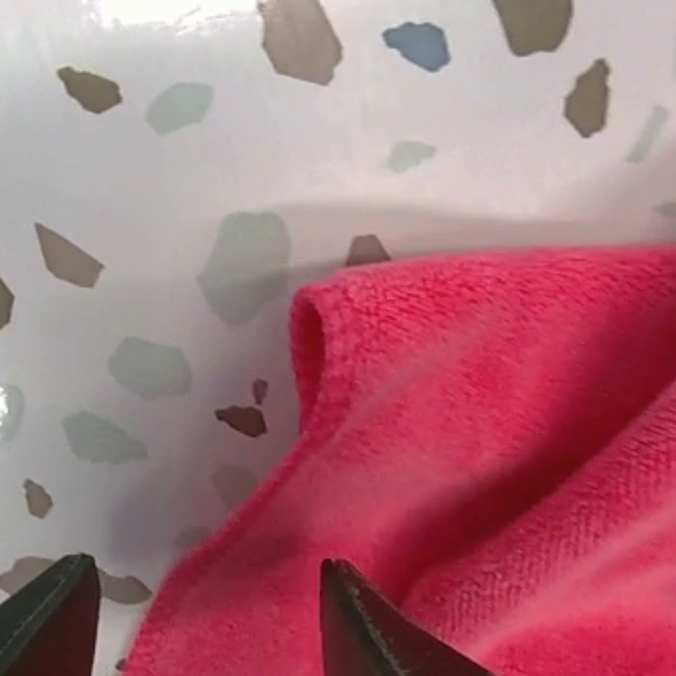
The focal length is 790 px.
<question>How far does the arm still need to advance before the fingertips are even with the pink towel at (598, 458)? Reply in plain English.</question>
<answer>The pink towel at (598, 458) lies ahead of the gripper tips, along the gripper axis, by 0.4 in.</answer>
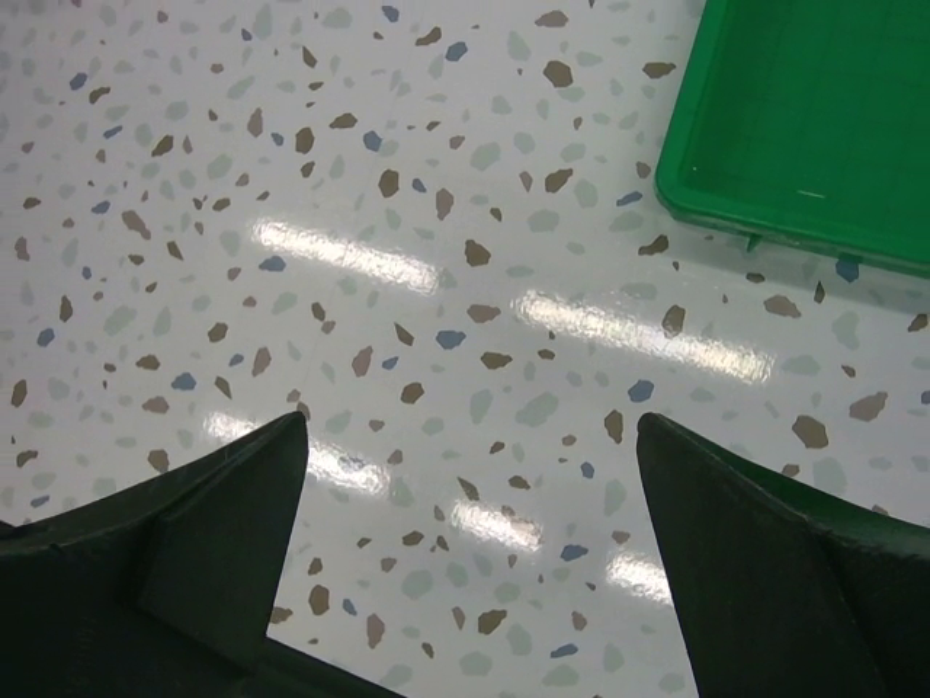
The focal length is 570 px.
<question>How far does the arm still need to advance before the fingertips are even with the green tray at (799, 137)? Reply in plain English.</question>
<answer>The green tray at (799, 137) lies ahead of the gripper tips, along the gripper axis, by 9.2 in.</answer>
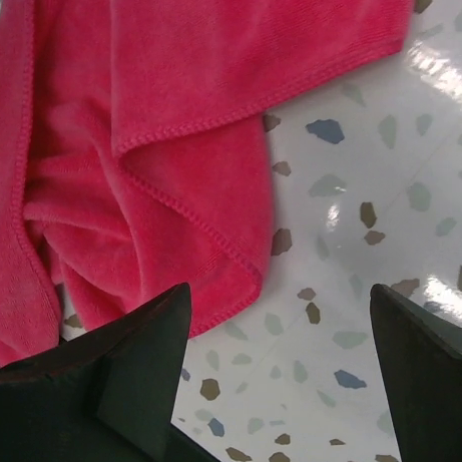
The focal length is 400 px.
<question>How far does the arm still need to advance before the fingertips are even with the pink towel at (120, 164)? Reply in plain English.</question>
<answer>The pink towel at (120, 164) lies ahead of the gripper tips, along the gripper axis, by 3.3 in.</answer>
